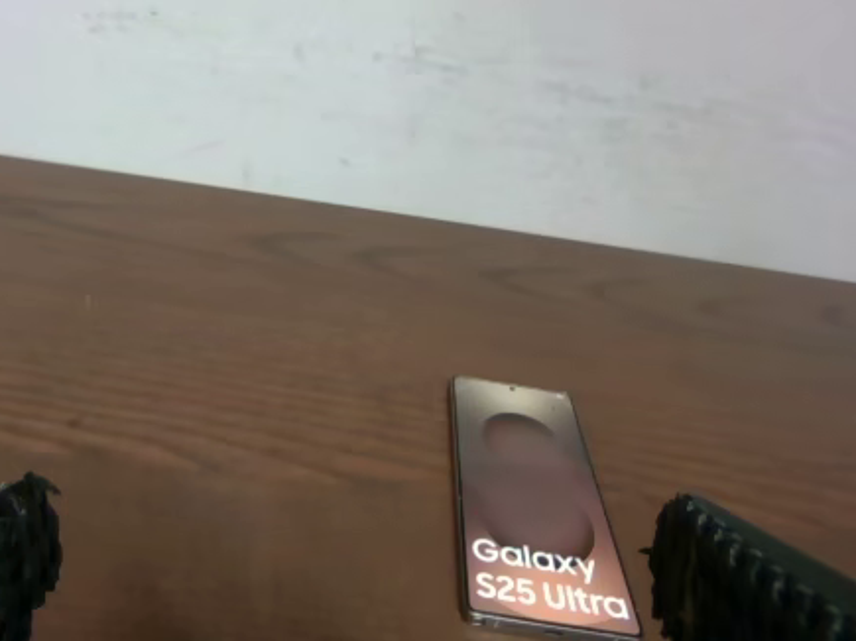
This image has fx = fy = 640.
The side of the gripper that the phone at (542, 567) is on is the right.
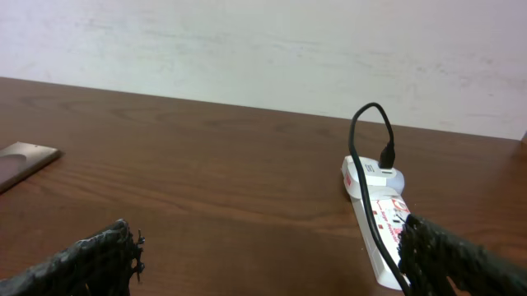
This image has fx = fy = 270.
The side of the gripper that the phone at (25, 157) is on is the left.
